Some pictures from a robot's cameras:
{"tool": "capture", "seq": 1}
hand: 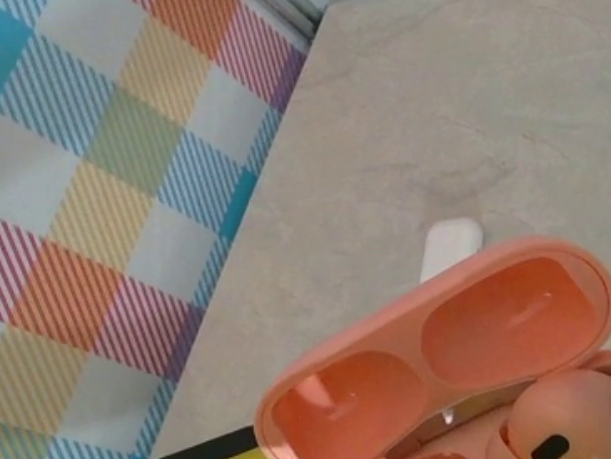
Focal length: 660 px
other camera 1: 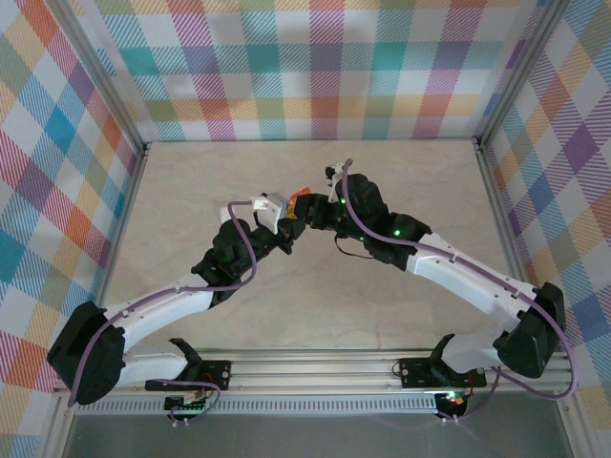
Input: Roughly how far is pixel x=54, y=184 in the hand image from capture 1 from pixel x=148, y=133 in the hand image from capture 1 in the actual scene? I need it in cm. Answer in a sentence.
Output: That's roughly 11.5 centimeters.
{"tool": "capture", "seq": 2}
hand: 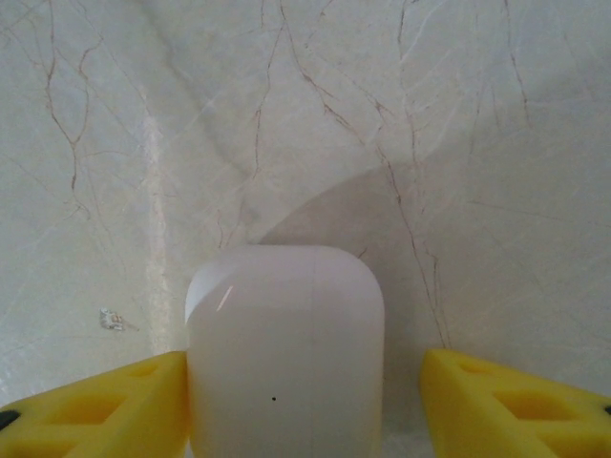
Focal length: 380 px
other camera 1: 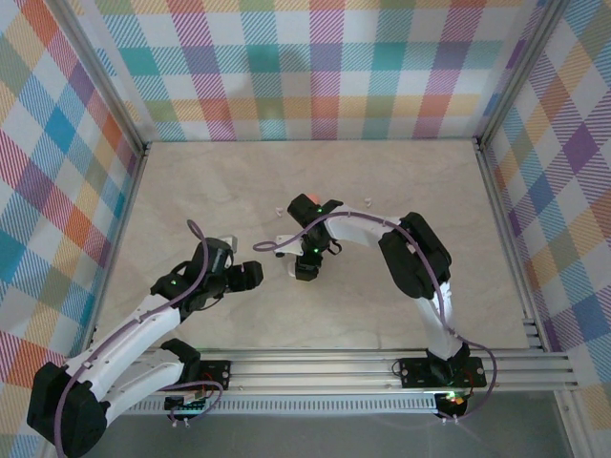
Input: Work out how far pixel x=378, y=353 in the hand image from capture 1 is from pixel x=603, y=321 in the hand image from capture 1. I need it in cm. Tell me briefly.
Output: Roughly 3.3 centimeters in a straight line.
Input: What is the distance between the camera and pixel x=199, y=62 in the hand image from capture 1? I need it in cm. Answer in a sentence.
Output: It's 75.9 centimeters away.
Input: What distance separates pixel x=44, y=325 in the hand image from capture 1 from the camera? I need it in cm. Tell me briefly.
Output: Roughly 64.2 centimeters from the viewpoint.
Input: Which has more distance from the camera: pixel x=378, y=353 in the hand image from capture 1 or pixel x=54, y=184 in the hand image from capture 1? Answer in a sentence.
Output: Pixel x=54, y=184 in the hand image from capture 1 is further away.
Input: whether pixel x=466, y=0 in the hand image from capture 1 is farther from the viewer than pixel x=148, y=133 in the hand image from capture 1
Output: nope
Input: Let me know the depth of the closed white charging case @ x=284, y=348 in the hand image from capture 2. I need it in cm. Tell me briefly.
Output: Close to 7.7 centimeters.
